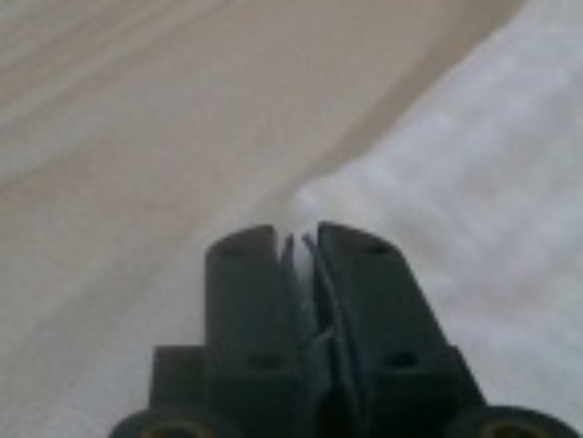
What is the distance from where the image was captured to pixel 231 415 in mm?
74

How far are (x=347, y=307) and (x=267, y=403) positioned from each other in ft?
0.045

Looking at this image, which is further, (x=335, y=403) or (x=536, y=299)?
(x=536, y=299)

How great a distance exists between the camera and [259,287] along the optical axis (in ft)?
0.288

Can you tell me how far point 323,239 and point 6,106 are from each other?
0.060 metres

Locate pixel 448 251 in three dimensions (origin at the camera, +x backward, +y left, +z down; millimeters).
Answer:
(-108, -19, 4)

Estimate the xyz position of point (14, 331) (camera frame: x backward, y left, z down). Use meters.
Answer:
(-0.111, 0.036, 0.015)

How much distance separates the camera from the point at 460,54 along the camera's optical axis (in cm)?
15.2

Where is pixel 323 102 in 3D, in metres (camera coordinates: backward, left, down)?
(-0.141, -0.005, -0.019)

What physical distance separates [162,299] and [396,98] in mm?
53

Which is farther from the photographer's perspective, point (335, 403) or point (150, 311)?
point (150, 311)

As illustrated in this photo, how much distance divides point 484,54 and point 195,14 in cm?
4.8

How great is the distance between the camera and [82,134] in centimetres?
12.9

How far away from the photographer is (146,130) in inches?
5.18

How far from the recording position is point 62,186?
0.124m

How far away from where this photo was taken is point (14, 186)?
0.400 ft

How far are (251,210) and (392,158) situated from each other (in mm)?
22

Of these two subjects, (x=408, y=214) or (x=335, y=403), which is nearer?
(x=335, y=403)

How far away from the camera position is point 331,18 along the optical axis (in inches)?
5.96

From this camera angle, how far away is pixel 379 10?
15.5cm
